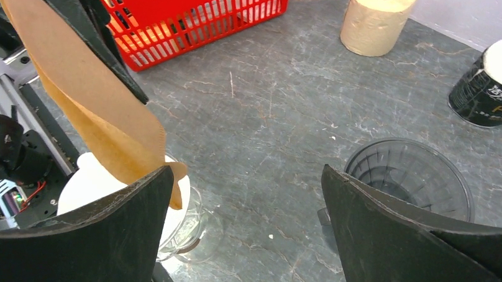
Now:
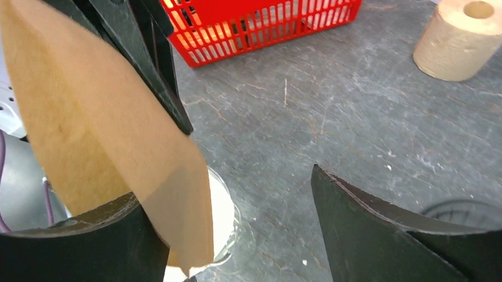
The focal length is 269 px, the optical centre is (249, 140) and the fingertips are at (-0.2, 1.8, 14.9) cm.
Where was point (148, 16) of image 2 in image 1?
[86, 4]
